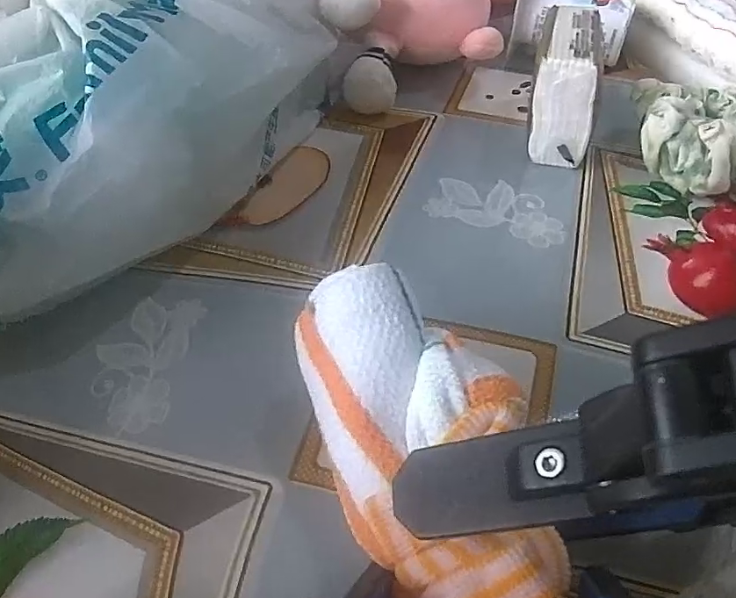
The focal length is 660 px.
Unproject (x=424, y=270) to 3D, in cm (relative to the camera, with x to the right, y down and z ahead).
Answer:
(2.0, -1.0, 23.3)

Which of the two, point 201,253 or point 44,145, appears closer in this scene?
point 44,145

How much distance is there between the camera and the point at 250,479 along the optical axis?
17.6 cm

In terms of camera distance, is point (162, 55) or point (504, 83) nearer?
point (162, 55)

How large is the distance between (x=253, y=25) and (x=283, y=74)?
24mm

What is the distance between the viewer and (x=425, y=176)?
276mm

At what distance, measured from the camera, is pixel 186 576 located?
0.16 m

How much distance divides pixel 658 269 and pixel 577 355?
58mm

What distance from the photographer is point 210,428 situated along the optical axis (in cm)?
18.9

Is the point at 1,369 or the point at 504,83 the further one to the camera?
the point at 504,83

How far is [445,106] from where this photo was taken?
1.052 ft

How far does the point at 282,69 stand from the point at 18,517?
18.5cm

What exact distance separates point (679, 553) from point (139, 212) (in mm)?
194

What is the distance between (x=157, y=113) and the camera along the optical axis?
20.6cm

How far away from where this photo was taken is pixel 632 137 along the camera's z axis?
0.980 feet

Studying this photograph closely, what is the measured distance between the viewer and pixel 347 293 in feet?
0.52

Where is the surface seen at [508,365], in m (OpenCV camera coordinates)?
(0.044, 0.020, 0.200)

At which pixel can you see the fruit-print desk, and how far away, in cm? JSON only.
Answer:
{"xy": [157, 347], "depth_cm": 21.4}
